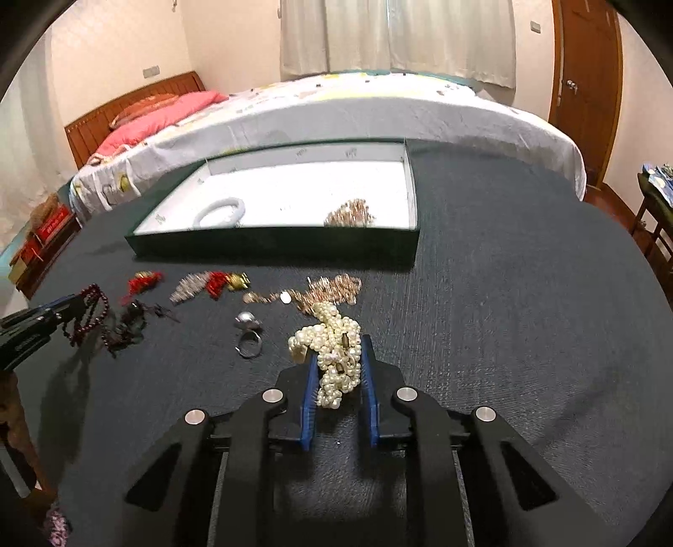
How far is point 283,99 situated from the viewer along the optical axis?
0.602 metres

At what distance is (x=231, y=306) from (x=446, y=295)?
0.161 metres

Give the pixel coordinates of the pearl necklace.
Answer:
[332, 341]

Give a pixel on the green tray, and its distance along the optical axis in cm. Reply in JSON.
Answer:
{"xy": [274, 248], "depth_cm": 20.7}

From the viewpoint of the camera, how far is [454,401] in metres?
0.124

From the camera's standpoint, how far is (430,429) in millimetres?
60

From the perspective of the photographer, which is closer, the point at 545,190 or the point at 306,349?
the point at 306,349

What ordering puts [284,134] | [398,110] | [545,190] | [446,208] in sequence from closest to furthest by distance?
[446,208] → [545,190] → [398,110] → [284,134]

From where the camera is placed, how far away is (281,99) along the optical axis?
2.067ft

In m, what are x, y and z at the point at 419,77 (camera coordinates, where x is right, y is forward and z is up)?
(0.485, 1.149, 1.248)

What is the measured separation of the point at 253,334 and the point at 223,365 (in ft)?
0.100

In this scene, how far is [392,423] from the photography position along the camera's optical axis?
66 millimetres

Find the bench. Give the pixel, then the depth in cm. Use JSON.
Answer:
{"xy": [526, 316], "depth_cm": 15.3}

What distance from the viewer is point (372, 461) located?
0.108 m

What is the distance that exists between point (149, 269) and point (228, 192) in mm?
153

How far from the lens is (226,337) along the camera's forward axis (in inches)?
6.62

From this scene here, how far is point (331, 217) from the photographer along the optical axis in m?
0.239

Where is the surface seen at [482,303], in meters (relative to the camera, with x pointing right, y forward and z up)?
(0.103, 0.166, -0.016)

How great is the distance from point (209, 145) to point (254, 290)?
56.5cm

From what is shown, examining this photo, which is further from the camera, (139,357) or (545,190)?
(545,190)
